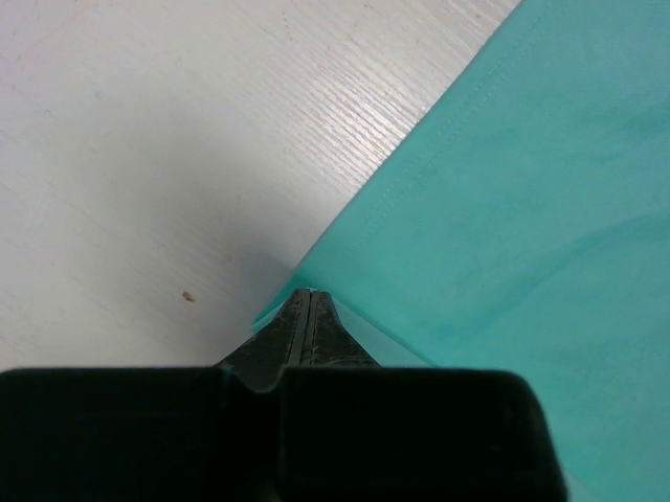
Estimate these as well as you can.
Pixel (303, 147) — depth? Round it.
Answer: About 0.20 m.
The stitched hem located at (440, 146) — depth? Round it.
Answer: About 0.20 m.
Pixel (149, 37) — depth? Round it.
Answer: About 0.19 m.
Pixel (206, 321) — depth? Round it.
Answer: About 0.21 m.
